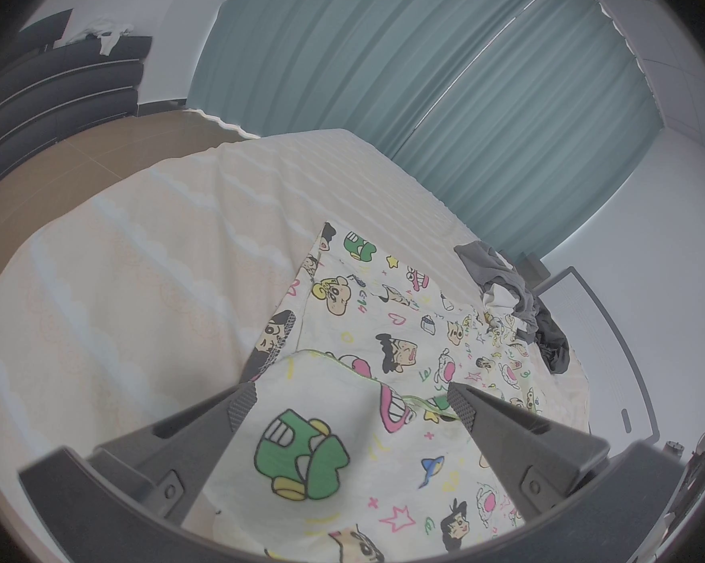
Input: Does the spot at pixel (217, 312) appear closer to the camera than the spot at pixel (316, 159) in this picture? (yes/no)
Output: Yes
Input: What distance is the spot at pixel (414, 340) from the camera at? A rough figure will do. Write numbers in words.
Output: Twenty-two centimetres
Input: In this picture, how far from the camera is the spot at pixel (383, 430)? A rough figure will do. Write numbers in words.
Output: Twelve centimetres
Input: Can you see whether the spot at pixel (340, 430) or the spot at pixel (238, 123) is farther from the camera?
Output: The spot at pixel (238, 123)
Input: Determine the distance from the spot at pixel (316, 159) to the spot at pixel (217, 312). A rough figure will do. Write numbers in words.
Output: Forty-two centimetres
